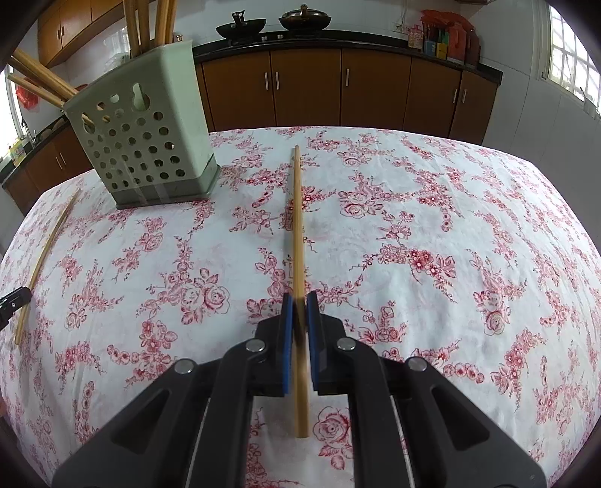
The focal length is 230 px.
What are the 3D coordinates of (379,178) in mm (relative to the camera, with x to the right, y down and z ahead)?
(77, -65, 209)

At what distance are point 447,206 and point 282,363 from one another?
198 millimetres

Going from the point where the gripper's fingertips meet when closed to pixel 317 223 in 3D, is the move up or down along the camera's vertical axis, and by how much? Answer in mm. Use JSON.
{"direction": "up", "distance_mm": 53}

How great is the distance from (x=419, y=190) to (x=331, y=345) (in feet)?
0.593

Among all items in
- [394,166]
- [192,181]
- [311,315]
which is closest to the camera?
[311,315]

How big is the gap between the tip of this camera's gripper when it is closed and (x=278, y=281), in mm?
23

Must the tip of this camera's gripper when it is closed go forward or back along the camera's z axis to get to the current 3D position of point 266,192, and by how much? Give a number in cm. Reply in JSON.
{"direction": "forward", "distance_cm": 6.9}

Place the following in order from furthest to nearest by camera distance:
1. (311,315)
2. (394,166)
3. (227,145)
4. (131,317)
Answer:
(227,145), (394,166), (131,317), (311,315)

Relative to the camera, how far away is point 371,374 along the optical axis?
61mm

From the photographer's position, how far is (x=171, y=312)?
125 millimetres

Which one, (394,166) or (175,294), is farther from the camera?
(394,166)

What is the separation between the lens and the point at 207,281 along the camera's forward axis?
0.140 meters

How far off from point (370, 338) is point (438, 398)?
6.6 centimetres

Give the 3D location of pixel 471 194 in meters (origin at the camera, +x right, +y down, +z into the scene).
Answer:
(0.189, -0.056, 0.197)

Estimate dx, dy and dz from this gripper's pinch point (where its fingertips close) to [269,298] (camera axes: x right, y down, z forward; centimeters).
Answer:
(-1.9, -0.5, 0.3)

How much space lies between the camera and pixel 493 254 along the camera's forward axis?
0.144 m

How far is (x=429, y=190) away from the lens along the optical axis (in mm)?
198

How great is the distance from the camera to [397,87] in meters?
1.012

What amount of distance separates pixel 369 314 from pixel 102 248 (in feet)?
0.774

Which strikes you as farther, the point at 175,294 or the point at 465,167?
the point at 465,167

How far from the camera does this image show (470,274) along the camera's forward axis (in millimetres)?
134

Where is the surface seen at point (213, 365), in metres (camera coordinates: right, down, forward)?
(-0.031, 0.043, 0.070)

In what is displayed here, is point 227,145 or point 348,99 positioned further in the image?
point 348,99

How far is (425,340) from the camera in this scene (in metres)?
0.109

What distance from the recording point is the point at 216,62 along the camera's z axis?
2.877 ft

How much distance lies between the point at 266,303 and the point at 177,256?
8.0 centimetres

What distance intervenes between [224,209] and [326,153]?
0.130 metres
